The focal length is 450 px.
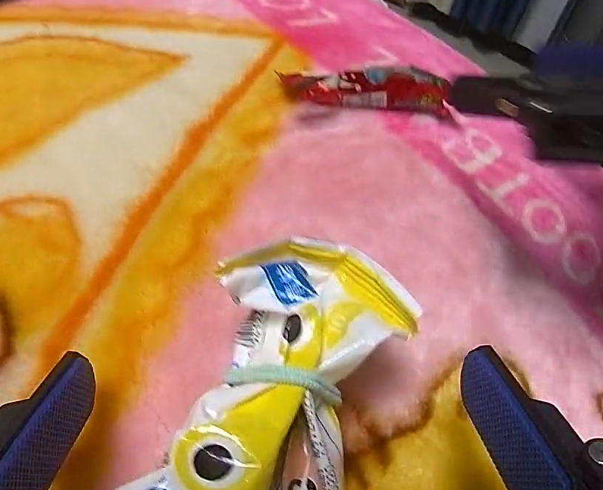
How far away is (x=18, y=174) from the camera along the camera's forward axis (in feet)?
0.514

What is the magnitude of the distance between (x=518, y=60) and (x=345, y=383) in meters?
2.287

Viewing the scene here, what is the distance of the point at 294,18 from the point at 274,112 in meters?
0.128

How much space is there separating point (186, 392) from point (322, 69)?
206mm

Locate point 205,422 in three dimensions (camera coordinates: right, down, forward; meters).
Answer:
(-0.021, 0.039, 0.093)

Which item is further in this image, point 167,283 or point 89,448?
point 167,283

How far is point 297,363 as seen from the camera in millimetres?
107

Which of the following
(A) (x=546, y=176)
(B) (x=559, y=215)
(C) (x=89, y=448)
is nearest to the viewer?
(C) (x=89, y=448)

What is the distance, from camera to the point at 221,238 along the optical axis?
163mm

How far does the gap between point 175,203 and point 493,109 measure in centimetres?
13.4

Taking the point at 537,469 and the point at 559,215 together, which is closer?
the point at 537,469

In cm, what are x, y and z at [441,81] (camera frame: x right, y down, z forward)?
(8.2, -9.4, 24.1)

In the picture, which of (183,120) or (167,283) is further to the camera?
(183,120)

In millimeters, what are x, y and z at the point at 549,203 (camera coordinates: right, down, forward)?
(147, -24, 238)

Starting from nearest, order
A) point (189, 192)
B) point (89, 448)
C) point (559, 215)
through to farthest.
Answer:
point (89, 448), point (189, 192), point (559, 215)

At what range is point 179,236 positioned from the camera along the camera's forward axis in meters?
0.159

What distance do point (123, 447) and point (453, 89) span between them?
0.187 metres

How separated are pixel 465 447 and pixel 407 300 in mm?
59

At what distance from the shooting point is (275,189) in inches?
7.31

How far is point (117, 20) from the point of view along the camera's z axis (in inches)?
9.84

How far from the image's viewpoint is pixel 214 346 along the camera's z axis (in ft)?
0.448

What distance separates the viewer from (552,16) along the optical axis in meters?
1.714

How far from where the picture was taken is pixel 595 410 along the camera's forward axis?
0.155 meters
